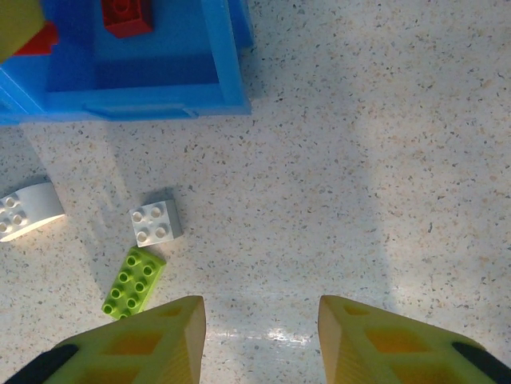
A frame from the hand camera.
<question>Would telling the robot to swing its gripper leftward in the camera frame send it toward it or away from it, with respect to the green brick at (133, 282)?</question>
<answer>Toward it</answer>
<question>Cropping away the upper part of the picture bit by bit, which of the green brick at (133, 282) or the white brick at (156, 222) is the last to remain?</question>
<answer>The green brick</answer>
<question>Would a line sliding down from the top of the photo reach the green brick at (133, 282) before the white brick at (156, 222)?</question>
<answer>No</answer>
